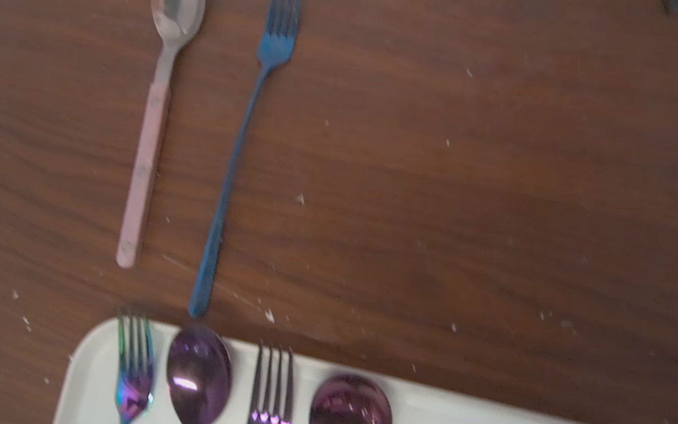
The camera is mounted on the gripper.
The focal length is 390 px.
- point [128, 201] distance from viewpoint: 230 millimetres.
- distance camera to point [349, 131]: 237 millimetres.
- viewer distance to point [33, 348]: 219 millimetres.
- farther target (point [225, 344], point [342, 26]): Point [342, 26].
